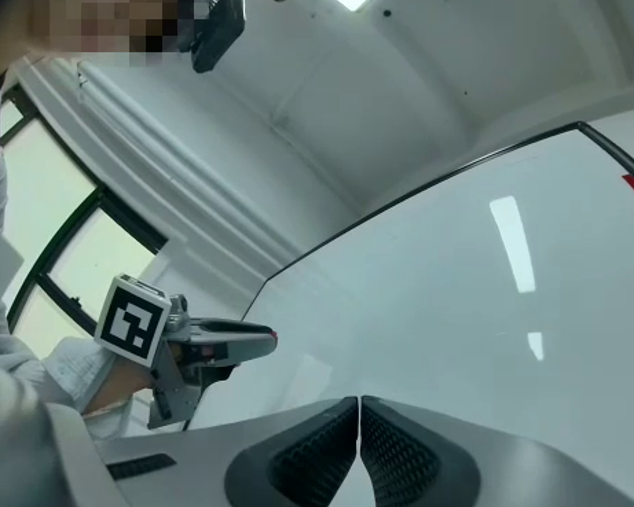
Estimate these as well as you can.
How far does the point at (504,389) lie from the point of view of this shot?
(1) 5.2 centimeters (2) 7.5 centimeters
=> (2)
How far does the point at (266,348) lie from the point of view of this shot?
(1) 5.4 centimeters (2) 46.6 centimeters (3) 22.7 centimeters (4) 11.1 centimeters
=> (3)
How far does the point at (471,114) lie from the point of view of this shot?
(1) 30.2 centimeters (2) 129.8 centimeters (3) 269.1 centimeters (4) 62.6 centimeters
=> (2)
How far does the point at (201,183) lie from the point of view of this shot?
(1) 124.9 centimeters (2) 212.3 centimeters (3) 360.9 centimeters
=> (1)
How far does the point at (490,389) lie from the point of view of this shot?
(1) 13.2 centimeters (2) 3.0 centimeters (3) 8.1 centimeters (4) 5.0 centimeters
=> (3)
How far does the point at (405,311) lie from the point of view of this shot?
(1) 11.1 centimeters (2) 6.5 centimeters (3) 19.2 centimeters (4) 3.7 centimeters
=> (3)
